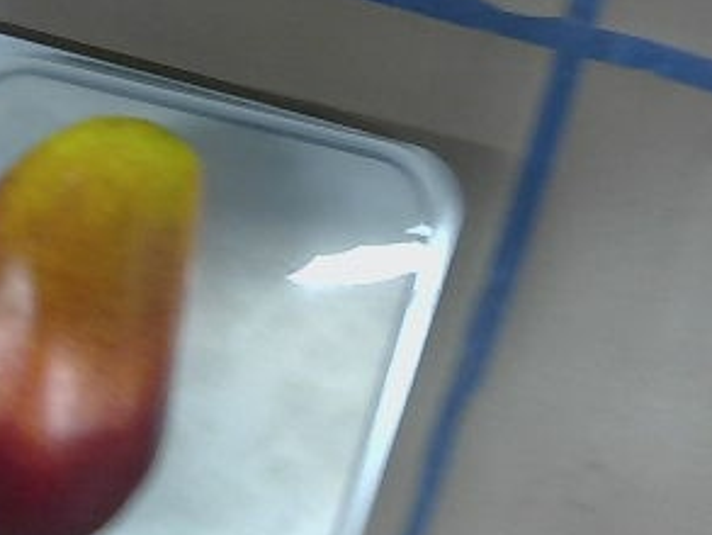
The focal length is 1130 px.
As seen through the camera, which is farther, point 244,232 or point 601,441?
point 601,441

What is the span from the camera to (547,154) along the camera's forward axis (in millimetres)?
365

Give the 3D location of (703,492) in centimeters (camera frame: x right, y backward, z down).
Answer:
(11.5, -38.9, 7.4)

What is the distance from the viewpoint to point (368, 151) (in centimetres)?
32.5

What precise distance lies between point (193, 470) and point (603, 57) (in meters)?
0.182

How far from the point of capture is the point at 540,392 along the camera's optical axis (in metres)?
0.379

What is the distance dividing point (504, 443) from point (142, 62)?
0.172 m

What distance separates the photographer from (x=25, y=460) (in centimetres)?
27.3

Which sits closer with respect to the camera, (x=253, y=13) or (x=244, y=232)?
(x=244, y=232)

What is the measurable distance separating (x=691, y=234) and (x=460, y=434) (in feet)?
0.326

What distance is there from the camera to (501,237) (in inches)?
14.54

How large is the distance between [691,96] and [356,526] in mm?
172

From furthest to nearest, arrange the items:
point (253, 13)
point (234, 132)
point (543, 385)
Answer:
1. point (543, 385)
2. point (253, 13)
3. point (234, 132)

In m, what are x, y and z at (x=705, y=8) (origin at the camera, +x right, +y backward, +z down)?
(0.111, -0.361, -0.082)

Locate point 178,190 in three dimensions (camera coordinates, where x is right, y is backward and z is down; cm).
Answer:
(-4.8, -30.1, -2.1)

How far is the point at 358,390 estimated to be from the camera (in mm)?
337

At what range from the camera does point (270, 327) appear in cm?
33.2

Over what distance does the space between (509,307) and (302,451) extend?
0.085m

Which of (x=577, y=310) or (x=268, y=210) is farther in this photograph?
(x=577, y=310)

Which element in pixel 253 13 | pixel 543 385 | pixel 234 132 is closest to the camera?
pixel 234 132

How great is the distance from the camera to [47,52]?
32.7 cm

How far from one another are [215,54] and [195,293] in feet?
0.260

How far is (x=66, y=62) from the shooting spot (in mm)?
318
